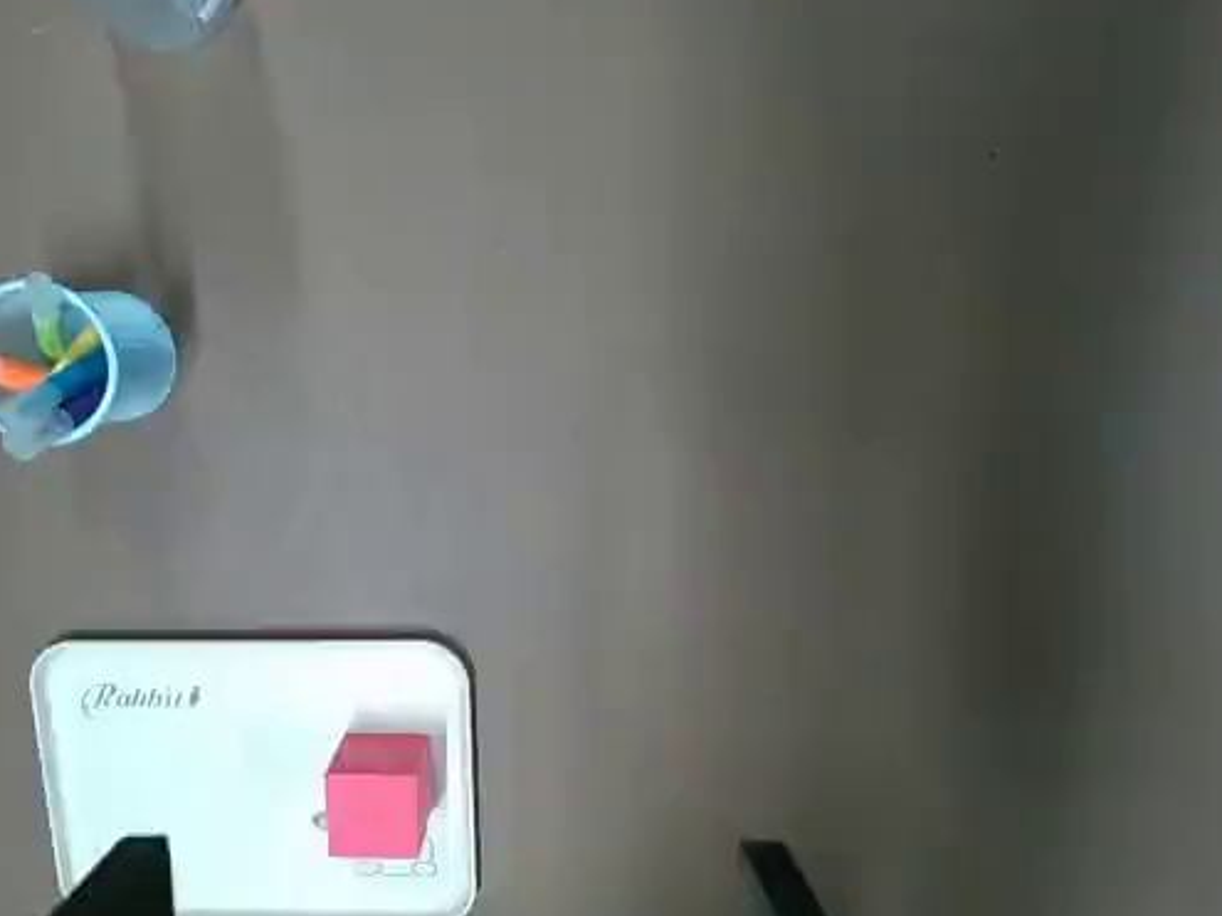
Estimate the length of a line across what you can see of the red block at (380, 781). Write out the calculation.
Actual size ≈ 8.3 cm
Opposite edges: (380, 734), (380, 860)
Size in pixels = 860 - 734 = 126 px
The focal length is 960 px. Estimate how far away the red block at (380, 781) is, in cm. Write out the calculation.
Distance from the camera = focal length × actual size / size in pixels = 960 × 8.3 / 126 = 63.2 cm
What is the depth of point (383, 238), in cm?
59.2
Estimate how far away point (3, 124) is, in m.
0.585
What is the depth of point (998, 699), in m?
0.644
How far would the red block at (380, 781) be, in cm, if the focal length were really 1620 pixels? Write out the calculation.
Distance from the camera = focal length × actual size / size in pixels = 1620 × 8.3 / 126 = 106.7 cm
